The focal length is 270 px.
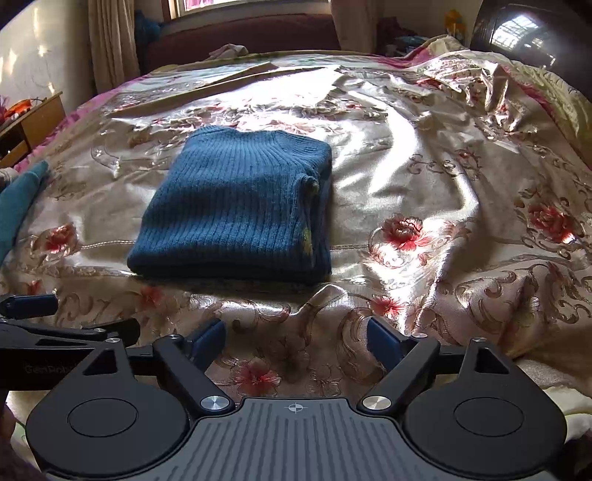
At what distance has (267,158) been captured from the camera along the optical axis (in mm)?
265

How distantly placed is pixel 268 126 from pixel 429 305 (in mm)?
386

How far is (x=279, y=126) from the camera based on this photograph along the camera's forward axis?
1.386 ft

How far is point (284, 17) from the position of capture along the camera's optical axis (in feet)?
4.92

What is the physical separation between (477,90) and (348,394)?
79.8 cm

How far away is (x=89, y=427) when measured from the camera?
0.04 m

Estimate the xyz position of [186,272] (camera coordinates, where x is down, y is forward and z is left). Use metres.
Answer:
(0.013, 0.203, 0.085)

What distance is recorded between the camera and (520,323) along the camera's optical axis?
0.14m

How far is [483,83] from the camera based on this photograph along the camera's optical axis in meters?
0.52

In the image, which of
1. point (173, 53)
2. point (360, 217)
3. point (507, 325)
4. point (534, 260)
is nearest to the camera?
point (507, 325)

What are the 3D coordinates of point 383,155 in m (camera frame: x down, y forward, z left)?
(-0.133, 0.337, -0.116)

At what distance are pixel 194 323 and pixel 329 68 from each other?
35.44 inches

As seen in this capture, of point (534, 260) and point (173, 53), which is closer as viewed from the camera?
point (534, 260)

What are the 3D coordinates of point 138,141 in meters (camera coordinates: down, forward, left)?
(-0.218, 0.437, 0.303)

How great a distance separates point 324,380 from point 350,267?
100 millimetres

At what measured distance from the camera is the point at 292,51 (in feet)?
3.34

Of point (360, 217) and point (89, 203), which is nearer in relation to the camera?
point (360, 217)

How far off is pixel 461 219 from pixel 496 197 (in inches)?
5.70

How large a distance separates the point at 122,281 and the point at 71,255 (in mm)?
122

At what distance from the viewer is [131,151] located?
41.1 cm

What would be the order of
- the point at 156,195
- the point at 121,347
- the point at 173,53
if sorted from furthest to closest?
1. the point at 173,53
2. the point at 156,195
3. the point at 121,347

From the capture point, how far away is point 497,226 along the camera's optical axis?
0.834 feet

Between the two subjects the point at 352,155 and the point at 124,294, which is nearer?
the point at 124,294
